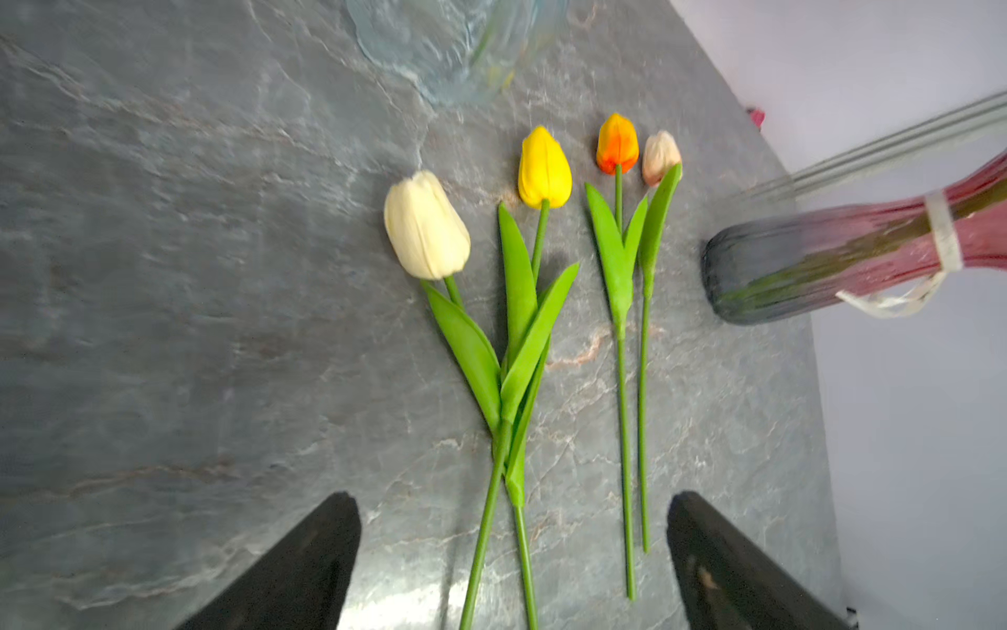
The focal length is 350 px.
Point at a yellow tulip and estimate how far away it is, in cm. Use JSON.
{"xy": [543, 171], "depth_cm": 21.2}
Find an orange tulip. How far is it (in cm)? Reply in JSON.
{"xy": [617, 138], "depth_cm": 27.0}
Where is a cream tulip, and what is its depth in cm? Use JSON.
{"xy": [428, 234], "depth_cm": 15.2}
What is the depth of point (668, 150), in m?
0.314
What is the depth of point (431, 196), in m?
0.152
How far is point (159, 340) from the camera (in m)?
0.119
